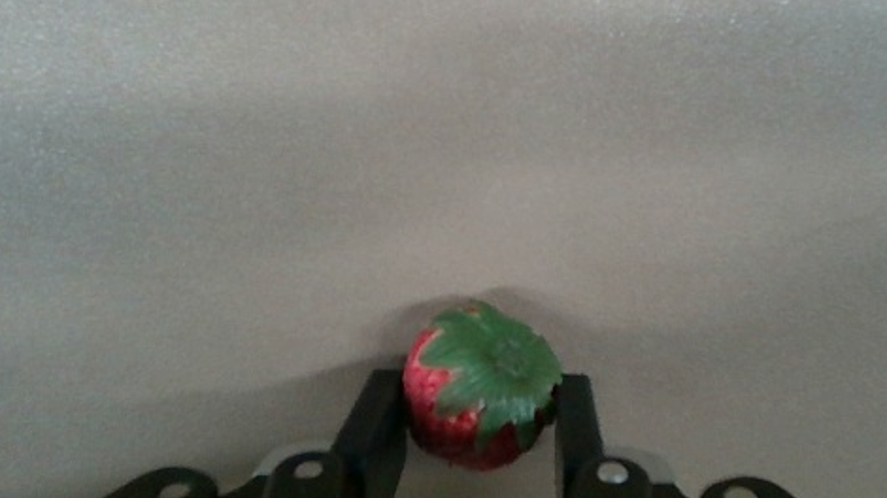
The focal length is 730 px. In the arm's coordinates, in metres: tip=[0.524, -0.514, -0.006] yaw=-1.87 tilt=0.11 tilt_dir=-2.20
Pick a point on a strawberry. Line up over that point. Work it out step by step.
Strawberry: at (482, 374)
Where the gripper would land: (477, 443)
Offset right in the image ≈ 0.001 m
Offset up in the image ≈ 0.024 m
Image right, in the arm's axes = (cos(yaw), sin(yaw)) = (cos(-1.87), sin(-1.87)) = (-0.295, -0.956)
Image up, in the arm's axes = (-sin(yaw), cos(yaw)) = (0.956, -0.295)
Move = offset right * image right + offset up * image up = 0.001 * (-0.295, -0.956) + 0.024 * (0.956, -0.295) = (0.023, -0.008) m
Goal = tip + move = (0.524, -0.514) + (0.023, -0.008) = (0.547, -0.522) m
Length of the move = sqrt(0.023^2 + (-0.008)^2) = 0.024 m
Lined up to begin with (within 0.02 m)? 0.024 >= 0.02, so no
